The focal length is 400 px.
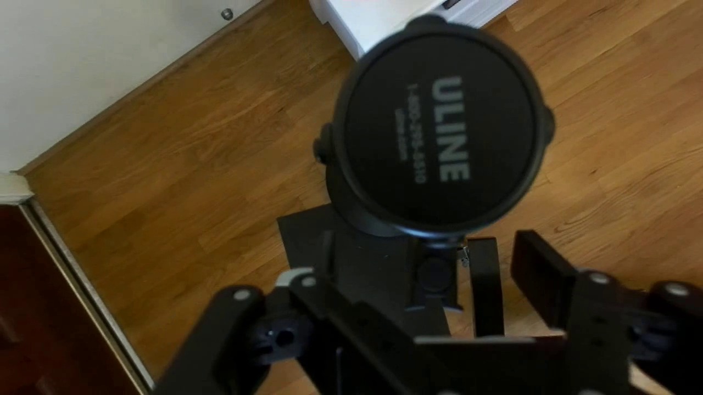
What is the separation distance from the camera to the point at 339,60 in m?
1.138

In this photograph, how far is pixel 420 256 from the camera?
0.135 m

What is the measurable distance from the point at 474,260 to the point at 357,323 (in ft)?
3.217

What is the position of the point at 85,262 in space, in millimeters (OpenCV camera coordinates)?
(-822, 189, 1229)

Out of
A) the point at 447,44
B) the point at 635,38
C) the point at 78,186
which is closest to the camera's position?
the point at 447,44

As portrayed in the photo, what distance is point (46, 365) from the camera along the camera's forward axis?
3.362 feet

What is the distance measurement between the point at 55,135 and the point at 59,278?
0.426 metres

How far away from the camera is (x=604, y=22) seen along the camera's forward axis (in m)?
1.074

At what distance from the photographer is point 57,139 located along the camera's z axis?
1.197 metres

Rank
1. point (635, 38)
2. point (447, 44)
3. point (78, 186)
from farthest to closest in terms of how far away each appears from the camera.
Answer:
point (78, 186), point (635, 38), point (447, 44)

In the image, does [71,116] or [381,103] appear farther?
[71,116]

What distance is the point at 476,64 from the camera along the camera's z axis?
114mm

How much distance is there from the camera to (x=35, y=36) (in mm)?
830

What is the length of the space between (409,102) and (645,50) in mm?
1278

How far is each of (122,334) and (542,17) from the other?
151.7 centimetres

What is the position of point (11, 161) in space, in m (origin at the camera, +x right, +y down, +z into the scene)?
(-0.998, -0.114, 1.172)

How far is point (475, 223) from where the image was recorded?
115 mm

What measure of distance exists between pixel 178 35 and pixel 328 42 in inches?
15.87

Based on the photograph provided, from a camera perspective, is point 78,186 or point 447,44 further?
point 78,186

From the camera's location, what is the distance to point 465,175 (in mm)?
114

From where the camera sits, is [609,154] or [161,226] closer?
[609,154]

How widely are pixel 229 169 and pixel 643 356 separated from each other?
1.158 meters

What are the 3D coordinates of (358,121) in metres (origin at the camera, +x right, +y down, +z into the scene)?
(0.001, -0.023, 0.115)
